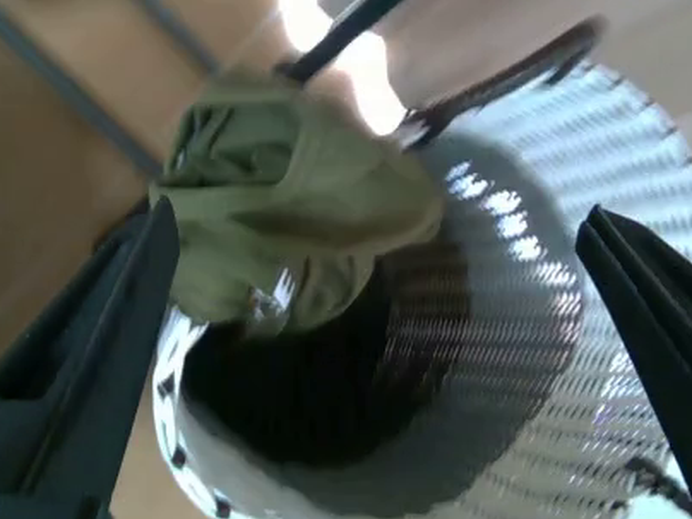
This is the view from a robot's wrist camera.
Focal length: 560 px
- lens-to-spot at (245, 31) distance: 749 millimetres.
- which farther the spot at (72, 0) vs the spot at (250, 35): The spot at (250, 35).
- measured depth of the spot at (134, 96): 670 millimetres.
